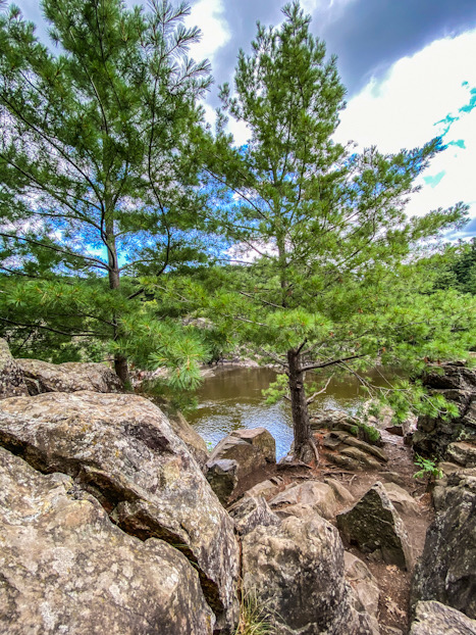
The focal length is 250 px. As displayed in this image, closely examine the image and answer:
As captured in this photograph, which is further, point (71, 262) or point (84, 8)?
point (71, 262)

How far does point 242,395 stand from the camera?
15.2m

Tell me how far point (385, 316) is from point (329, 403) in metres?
10.5

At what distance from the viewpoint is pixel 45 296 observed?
2412mm

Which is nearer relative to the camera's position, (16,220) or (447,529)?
(447,529)

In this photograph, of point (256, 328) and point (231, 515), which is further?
point (256, 328)

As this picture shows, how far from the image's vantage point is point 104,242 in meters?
4.10

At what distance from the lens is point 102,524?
1.34m

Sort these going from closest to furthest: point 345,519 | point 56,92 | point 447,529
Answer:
point 447,529 → point 56,92 → point 345,519

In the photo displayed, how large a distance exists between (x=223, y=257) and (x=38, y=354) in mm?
4037

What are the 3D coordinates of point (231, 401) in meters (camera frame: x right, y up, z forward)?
(-0.35, -4.83, 14.23)

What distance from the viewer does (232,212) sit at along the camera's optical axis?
4.85 m

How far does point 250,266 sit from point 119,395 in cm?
391

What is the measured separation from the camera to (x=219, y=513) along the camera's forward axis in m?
1.90

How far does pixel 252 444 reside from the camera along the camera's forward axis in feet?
19.5

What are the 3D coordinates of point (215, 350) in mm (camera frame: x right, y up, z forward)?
(-349, -515, 3855)

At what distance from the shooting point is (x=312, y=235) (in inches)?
157

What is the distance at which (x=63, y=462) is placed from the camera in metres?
1.52

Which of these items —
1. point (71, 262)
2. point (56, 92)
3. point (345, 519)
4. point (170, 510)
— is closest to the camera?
point (170, 510)

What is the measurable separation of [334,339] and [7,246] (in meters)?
5.33

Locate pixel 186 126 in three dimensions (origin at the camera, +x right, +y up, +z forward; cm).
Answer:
(-80, 295, 382)

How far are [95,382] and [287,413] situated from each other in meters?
10.1

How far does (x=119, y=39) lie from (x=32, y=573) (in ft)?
15.0
